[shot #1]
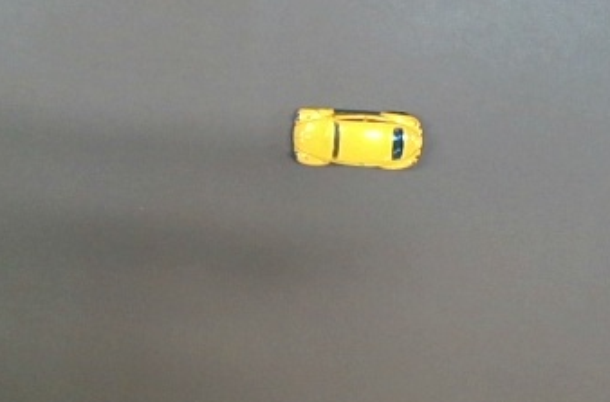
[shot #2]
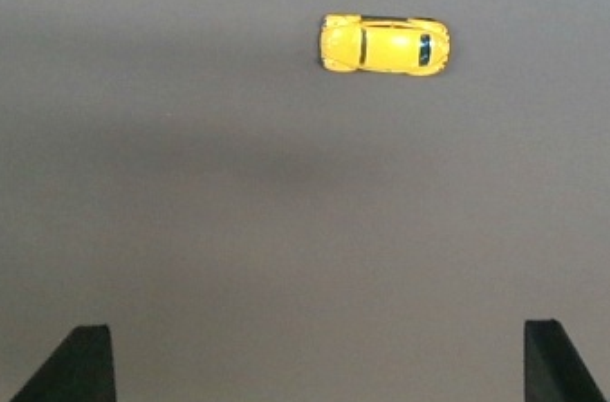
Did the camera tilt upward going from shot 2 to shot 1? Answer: yes
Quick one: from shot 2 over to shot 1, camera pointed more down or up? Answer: up
